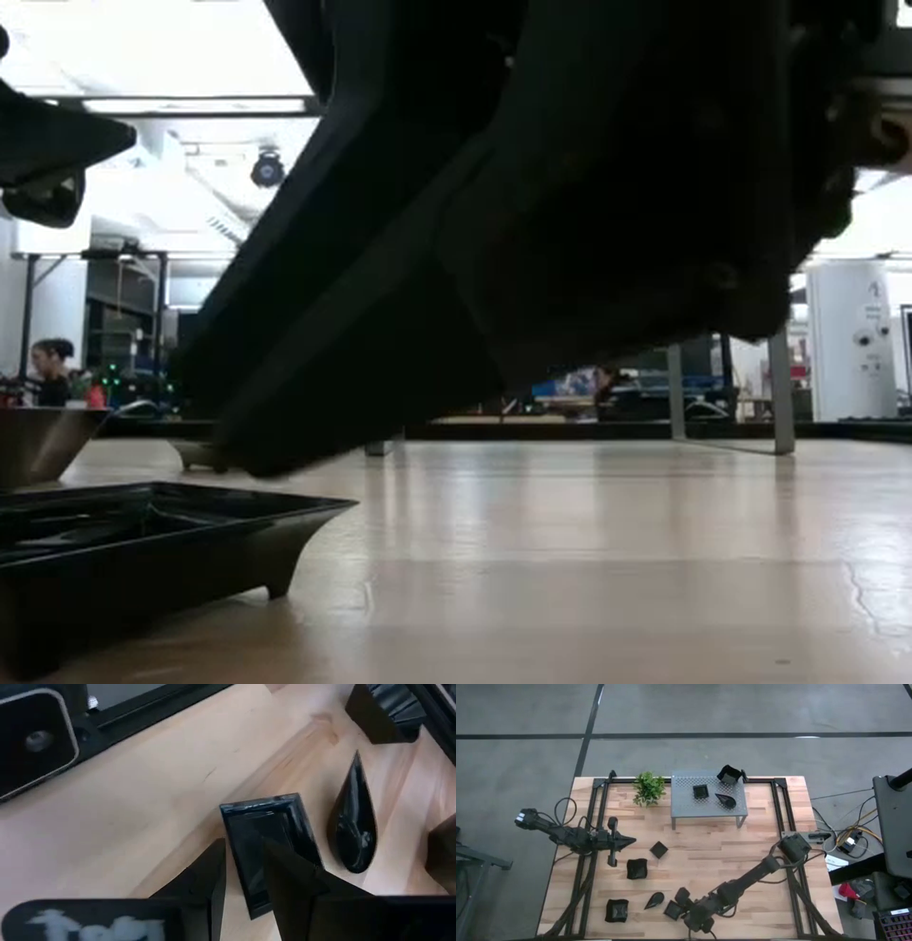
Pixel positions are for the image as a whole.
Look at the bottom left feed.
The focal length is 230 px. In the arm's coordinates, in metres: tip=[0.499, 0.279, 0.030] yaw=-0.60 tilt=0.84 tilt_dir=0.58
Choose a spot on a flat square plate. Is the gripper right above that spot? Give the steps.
Flat square plate: pixel (281, 830)
Going straight down, the gripper lands at: (223, 862)
Error right in the picture ≈ 0.040 m
Error up in the picture ≈ 0.024 m
Picture right, in the arm's axes = (cos(yaw), sin(yaw)) = (cos(-0.60), sin(-0.60)) = (0.825, -0.565)
Picture up, in the arm's axes = (-sin(yaw), cos(yaw)) = (0.565, 0.825)
Move = error right × picture right + error up × picture up = 0.040 × (0.825, -0.565) + 0.024 × (0.565, 0.825) = (0.047, -0.003) m
Goal = tip + move = (0.499, 0.279) + (0.047, -0.003) = (0.546, 0.276) m
Distance to move = √(0.047² + (-0.003)²) = 0.047 m
Lined up (within 0.02 m)? 0.047 ≥ 0.02, so no
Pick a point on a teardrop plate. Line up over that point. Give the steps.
Teardrop plate: pixel (350, 827)
Going straight down, the gripper lands at: (223, 862)
Error right in the picture ≈ 0.099 m
Error up in the picture ≈ 0.032 m
Picture right, in the arm's axes = (cos(yaw), sin(yaw)) = (cos(-0.60), sin(-0.60)) = (0.825, -0.565)
Picture up, in the arm's axes = (-sin(yaw), cos(yaw)) = (0.565, 0.825)
Move = error right × picture right + error up × picture up = 0.099 × (0.825, -0.565) + 0.032 × (0.565, 0.825) = (0.100, -0.030) m
Goal = tip + move = (0.499, 0.279) + (0.100, -0.030) = (0.599, 0.249) m
Distance to move = √(0.100² + (-0.030)²) = 0.104 m
Lined up already (within 0.02 m)? 0.104 ≥ 0.02, so no
